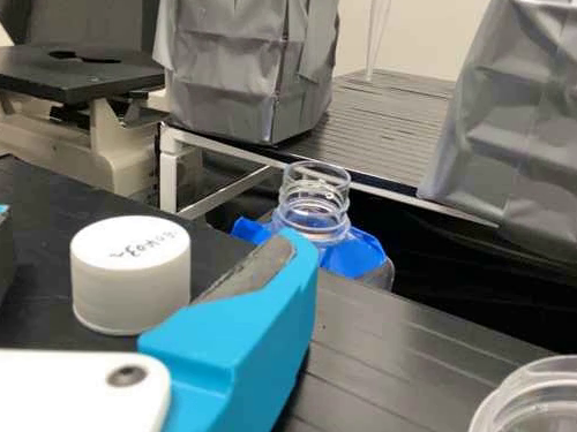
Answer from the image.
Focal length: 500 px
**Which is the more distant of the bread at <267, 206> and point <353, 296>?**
I don't see any bread in this image.

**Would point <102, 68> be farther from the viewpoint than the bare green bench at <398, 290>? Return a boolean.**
I can't find the bare green bench in this picture.

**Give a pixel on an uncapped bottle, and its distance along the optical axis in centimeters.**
<317, 219>, 25.0 cm

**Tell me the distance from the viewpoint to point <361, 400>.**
Its depth is about 15.4 cm.

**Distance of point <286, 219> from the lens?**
Roughly 25.4 cm.

